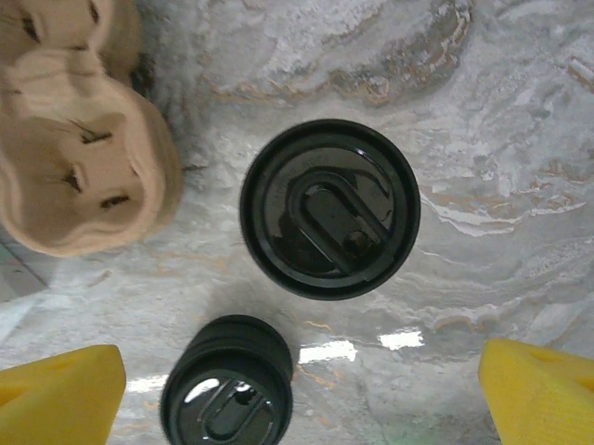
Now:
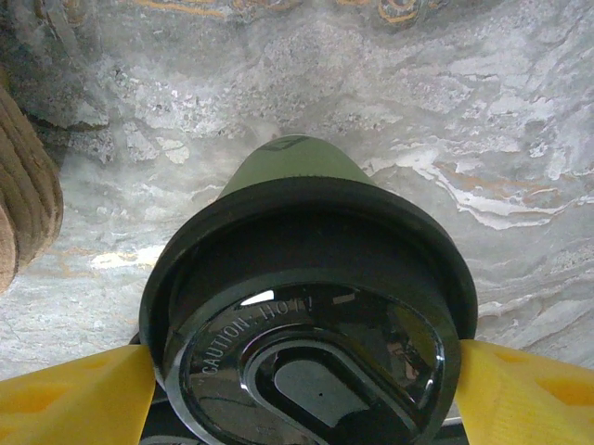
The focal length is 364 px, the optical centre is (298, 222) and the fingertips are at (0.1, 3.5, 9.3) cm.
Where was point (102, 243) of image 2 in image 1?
[188, 248]
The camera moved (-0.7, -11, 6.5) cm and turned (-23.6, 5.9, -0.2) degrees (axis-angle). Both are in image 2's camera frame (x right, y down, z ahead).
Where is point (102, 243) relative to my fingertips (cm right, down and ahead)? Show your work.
Same point in image 1: (188, 248)
Lens distortion: small
With the camera's turn undone = (188, 248) rotated by (23.6, -5.9, 0.2) degrees = (137, 90)
Parallax in y = 90 - 243 = -153 px
Pixels from centre = 90 - 222 = -132 px
Depth = (focal length * move down - pixels from centre * move ahead) / parallax = (364 * (-11) - (-132) * 6.5) / (-153) = (-4004 - (-858)) / (-153) = -3146 / (-153) = 20.6 cm
Right of the camera = (x - centre x) * depth / focal length = (102 - 298) * 20.6 / 364 = -11.1 cm
Down from the camera = (y - centre y) * depth / focal length = (243 - 222) * 20.6 / 364 = 1.2 cm
Offset = (right, down, depth) - fingertips = (-11.1, 1.2, 20.6) - (0.1, 3.5, 9.3) = (-11.2, -2.3, 11.3) cm
Between the fingers? no
